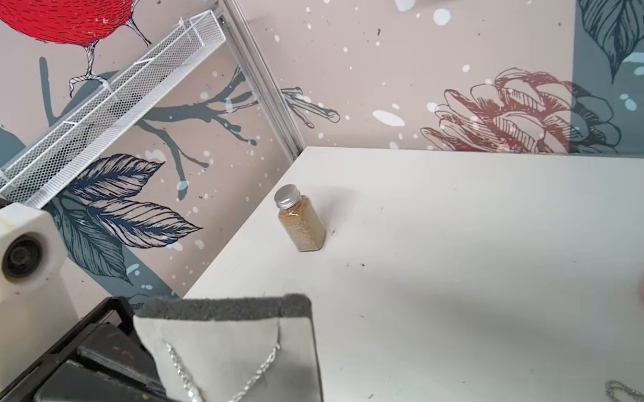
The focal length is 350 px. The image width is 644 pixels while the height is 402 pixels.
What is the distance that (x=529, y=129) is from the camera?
0.621m

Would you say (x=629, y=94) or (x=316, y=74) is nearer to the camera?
(x=629, y=94)

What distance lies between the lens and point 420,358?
0.437 metres

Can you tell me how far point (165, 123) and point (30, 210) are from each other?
0.604 meters

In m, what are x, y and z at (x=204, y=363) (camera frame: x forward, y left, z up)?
(0.123, 0.044, -0.057)

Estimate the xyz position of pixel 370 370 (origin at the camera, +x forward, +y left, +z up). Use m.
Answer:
(0.445, -0.058, -0.201)

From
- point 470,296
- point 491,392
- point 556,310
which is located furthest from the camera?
point 470,296

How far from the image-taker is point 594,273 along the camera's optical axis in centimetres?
44.4

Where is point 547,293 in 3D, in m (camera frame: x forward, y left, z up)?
(0.446, -0.249, -0.101)

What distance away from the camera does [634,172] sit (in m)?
0.519

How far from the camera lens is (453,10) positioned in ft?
1.871

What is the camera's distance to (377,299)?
0.516m

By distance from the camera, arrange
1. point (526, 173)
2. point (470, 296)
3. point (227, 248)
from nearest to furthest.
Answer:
1. point (470, 296)
2. point (526, 173)
3. point (227, 248)

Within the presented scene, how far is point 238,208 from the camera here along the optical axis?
0.843 meters

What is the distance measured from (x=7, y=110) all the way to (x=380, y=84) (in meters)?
0.633

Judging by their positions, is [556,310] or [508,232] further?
[508,232]

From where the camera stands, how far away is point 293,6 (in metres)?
0.688

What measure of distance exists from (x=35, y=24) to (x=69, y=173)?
22.7cm

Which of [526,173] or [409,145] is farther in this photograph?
[409,145]

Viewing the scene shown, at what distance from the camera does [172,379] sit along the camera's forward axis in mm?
130

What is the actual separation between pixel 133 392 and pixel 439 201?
0.542m

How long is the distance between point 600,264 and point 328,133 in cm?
55.1

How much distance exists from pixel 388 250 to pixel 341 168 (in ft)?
0.835
